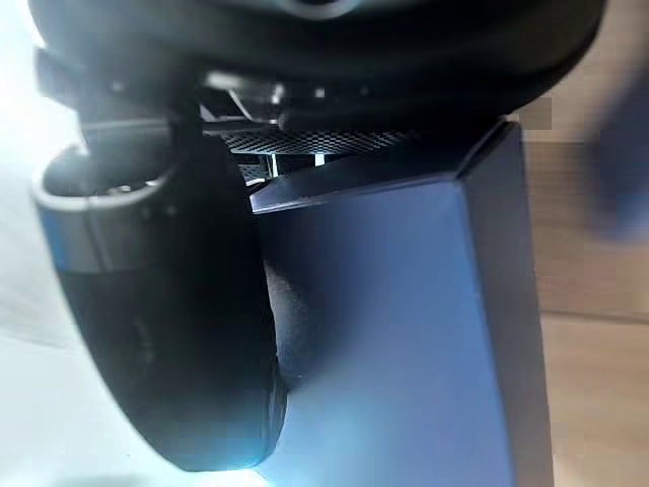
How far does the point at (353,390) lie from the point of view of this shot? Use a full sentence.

In camera coordinates, the point at (353,390) has a depth of 84 millimeters.

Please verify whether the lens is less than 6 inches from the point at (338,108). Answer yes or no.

Yes

